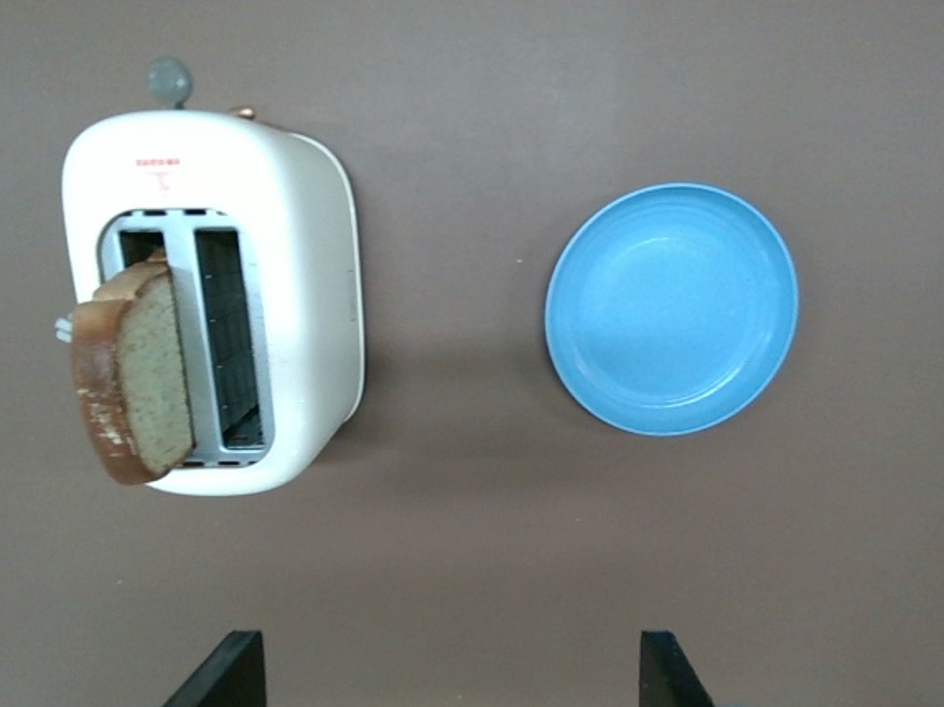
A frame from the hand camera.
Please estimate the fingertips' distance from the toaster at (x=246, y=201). 0.276m
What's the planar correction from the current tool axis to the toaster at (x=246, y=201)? left by 0.124m / up by 0.154m
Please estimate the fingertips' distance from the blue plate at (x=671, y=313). 0.407m
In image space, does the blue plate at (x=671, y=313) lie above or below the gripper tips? above
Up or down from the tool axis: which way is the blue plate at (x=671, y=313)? up
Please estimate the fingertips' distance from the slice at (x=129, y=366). 0.232m
